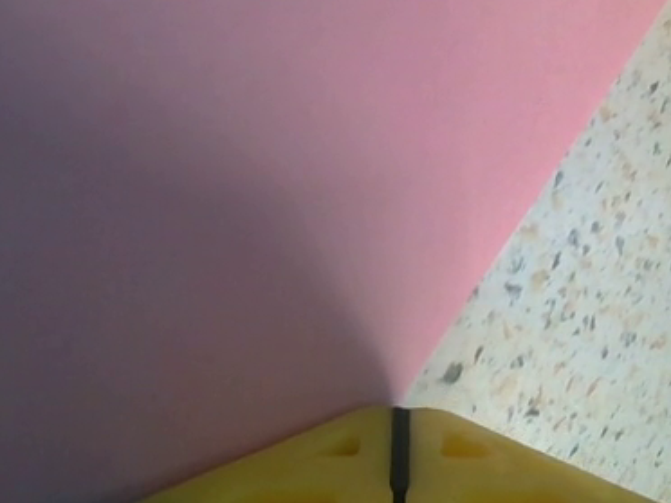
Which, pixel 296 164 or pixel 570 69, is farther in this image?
pixel 570 69

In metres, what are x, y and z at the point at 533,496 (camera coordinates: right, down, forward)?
(0.020, 0.024, 0.071)

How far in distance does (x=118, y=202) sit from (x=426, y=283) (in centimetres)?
4.3

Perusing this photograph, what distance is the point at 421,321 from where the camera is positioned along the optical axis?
0.094 meters

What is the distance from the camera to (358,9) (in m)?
0.072

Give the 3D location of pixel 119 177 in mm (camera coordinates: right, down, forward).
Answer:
(-19, -7, 64)

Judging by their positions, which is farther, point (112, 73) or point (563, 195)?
point (563, 195)

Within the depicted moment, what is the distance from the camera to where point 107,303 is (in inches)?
2.64

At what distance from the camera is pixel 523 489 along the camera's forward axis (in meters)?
0.071

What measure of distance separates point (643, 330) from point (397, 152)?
80mm

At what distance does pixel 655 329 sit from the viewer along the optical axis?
0.138m

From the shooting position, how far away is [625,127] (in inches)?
4.40

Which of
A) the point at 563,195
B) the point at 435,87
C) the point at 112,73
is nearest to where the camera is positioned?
the point at 112,73

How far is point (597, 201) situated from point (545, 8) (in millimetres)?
36

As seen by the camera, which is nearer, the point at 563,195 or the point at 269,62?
the point at 269,62

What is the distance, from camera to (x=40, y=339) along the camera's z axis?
64 millimetres

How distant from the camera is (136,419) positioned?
7.3 cm

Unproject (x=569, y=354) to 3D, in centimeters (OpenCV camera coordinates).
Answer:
(4.0, 1.8, 12.0)

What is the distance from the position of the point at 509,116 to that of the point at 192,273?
4.8 cm

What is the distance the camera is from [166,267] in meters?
0.069

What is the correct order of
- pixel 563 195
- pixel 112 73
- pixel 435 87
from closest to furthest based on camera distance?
pixel 112 73
pixel 435 87
pixel 563 195
